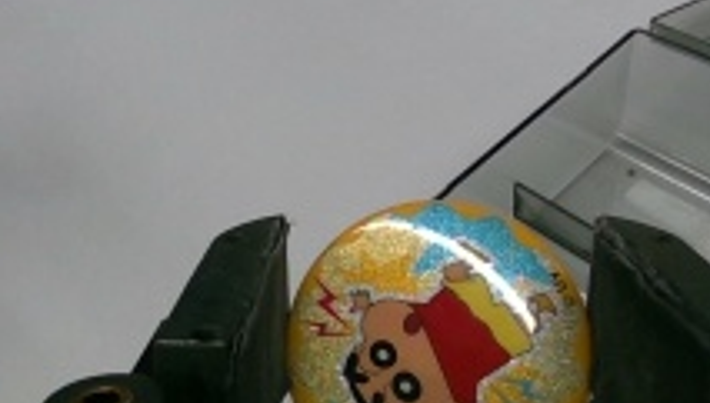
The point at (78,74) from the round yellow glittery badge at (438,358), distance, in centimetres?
30.2
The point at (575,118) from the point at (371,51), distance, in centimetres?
11.8
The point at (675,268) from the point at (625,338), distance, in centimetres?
1.0
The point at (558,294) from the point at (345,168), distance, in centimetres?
18.4
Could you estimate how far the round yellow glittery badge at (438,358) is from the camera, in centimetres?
8.8
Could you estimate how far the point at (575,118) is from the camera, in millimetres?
224
